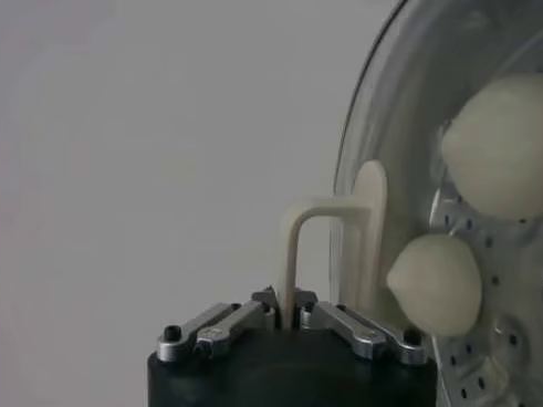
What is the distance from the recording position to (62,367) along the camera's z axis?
1.679ft

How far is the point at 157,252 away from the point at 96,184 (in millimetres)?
125

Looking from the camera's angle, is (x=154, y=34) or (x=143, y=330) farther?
(x=143, y=330)

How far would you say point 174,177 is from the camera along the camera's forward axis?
0.500 m

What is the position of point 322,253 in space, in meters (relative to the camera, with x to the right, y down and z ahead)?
(0.073, 0.073, 0.527)

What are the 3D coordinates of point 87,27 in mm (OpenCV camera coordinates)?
(-243, -232, 475)

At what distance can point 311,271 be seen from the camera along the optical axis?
0.528 m

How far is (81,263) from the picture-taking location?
50.2 centimetres

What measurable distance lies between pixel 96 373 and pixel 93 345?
0.042 meters

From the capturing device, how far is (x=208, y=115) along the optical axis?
49.6 centimetres

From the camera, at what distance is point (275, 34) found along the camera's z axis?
19.37 inches

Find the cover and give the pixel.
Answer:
[377,166]

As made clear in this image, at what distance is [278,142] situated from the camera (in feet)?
1.659

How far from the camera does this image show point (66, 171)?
1.605 feet

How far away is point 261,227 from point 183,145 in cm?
15.6

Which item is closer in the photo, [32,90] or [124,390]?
[32,90]

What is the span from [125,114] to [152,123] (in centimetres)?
3.7
